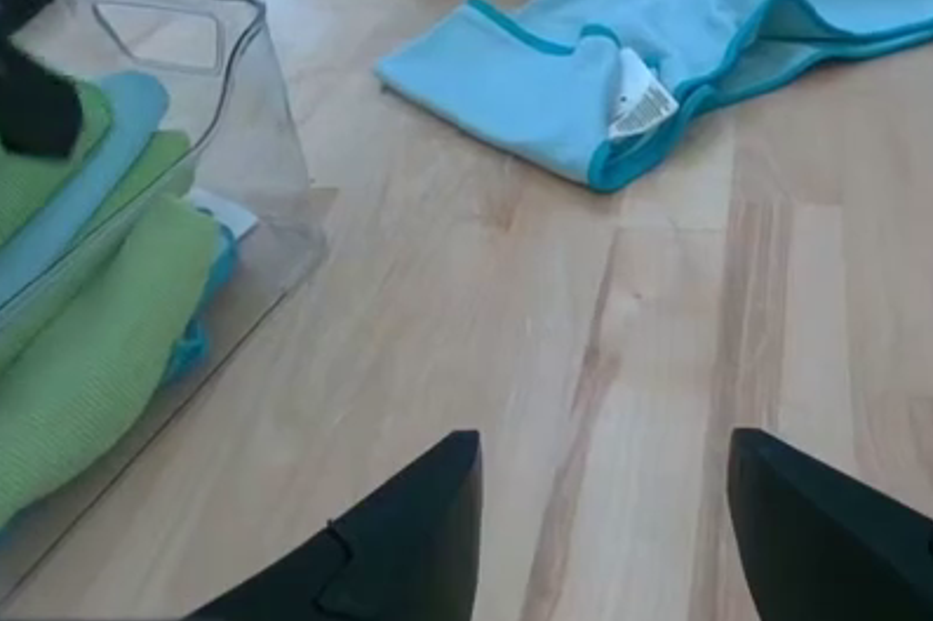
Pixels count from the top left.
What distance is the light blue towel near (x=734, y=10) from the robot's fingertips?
37.5 centimetres.
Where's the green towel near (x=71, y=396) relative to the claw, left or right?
Left.
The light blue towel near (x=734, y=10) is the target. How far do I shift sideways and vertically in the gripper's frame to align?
Right 9.5 centimetres, up 8.2 centimetres.
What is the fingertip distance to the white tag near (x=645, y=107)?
27.9 centimetres.
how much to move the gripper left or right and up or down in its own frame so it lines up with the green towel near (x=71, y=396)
Left 17.0 centimetres, down 5.1 centimetres.
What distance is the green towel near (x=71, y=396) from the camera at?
25.7 centimetres.
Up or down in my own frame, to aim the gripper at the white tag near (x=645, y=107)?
Up.
